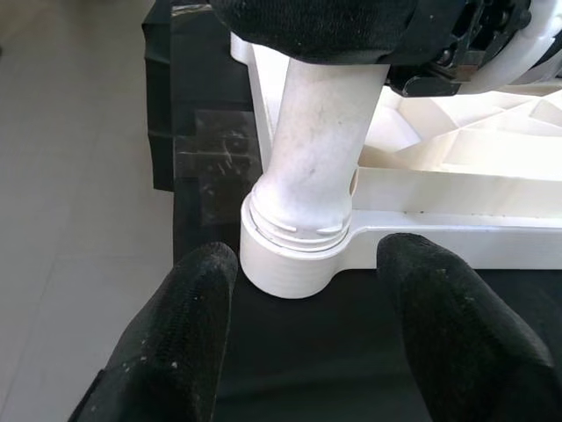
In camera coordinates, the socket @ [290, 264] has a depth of 19.1 cm.
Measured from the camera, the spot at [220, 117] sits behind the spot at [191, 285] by 26.0 cm.
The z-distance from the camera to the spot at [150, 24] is 71.7 cm.
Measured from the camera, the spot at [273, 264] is 19.4 cm away.
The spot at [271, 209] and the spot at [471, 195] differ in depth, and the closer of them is the spot at [271, 209].
